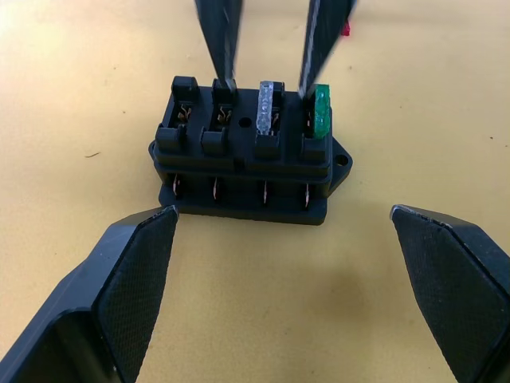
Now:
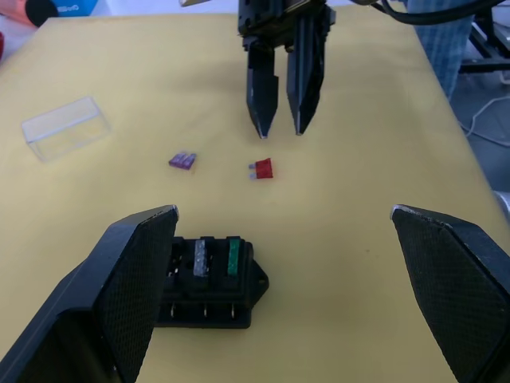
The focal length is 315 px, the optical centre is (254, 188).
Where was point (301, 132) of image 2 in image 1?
out of view
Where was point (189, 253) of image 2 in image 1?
[243, 107]
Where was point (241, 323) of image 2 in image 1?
[313, 216]
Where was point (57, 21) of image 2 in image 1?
out of view
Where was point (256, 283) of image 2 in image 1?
[336, 164]
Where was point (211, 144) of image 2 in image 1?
out of view
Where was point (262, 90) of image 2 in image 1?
out of view
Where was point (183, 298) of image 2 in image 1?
[235, 169]
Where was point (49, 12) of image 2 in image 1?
out of view
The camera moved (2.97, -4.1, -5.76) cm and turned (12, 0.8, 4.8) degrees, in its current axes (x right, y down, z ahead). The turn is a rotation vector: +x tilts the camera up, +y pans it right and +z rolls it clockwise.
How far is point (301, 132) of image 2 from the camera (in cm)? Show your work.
Same point in image 1: out of view, so can't triangulate
Depth by eye ≈ 21.7 cm
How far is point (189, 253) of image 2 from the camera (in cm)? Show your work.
Same point in image 1: (243, 107)
Lens distortion: small
Without the rotation = (243, 107) rotated by (-12, -0.8, -4.8) degrees = (235, 176)
Shift in y = 176 - 253 = -77 px
Pixels from centre = 176 - 188 = -12 px
Depth = (focal length * move down - pixels from centre * move ahead) / shift = (315 * (-4.1) - (-12) * (-5.76)) / (-77) = (-1291.5 - 69.12) / (-77) = -1360.62 / (-77) = 17.7 cm
